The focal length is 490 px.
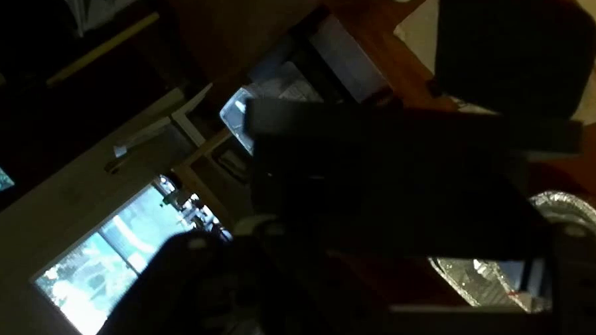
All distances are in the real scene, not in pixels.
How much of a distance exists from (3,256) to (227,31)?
2383mm

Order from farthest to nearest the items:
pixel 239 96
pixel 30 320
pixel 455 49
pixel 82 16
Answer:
pixel 30 320, pixel 82 16, pixel 239 96, pixel 455 49

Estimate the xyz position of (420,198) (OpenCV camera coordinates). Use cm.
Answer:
(3.7, 0.9, 14.7)

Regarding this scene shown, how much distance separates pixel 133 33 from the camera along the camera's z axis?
3.640 metres

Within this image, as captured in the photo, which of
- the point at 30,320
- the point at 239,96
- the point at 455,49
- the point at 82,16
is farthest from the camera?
the point at 30,320

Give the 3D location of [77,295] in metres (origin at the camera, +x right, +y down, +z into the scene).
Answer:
(-1.730, 1.005, 3.886)

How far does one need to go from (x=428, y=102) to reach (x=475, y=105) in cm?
7.5

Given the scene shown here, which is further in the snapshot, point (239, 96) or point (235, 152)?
point (235, 152)

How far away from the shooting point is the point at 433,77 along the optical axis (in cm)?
60.9

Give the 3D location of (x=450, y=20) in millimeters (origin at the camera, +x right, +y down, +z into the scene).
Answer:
(168, -163, 532)

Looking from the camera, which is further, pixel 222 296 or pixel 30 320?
pixel 30 320

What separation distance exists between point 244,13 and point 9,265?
8.507 feet

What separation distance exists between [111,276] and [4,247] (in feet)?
2.631

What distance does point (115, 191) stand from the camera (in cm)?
397.1

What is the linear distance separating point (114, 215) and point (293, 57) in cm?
255.8

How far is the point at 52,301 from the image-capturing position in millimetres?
3713

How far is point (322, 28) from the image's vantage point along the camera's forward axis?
205.5 centimetres

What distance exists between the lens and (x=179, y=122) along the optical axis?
3.811 meters

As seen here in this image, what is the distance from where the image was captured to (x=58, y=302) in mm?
3827

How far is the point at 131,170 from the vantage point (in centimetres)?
403.7

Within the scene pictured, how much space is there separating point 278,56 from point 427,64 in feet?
4.892

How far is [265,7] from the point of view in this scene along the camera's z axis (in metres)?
2.573

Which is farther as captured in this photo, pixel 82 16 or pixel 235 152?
pixel 235 152
